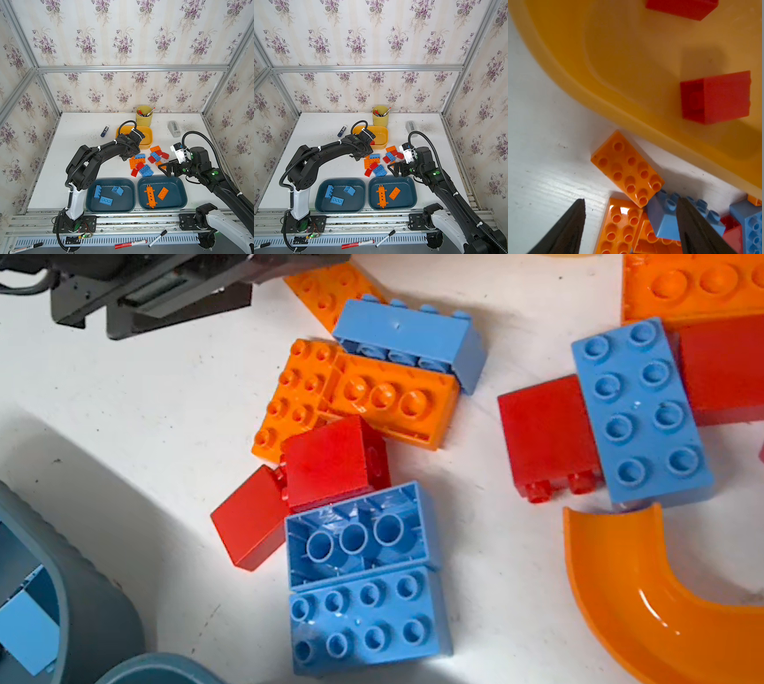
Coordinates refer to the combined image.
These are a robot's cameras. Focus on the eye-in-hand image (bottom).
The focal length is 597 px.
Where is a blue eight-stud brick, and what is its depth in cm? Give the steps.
Location: (637, 410)
Edge pixels: (613, 330), (664, 497)
Apparent span = √((664 − 613)² + (497 − 330)²) = 175 px
Physical span ≈ 6.2 cm
Distance from the camera = focal length × physical span ÷ apparent span = 597 × 6.2 ÷ 175 = 21.2 cm
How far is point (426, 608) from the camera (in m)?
0.231
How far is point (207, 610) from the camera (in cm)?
30.3
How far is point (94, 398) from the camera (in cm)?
40.4
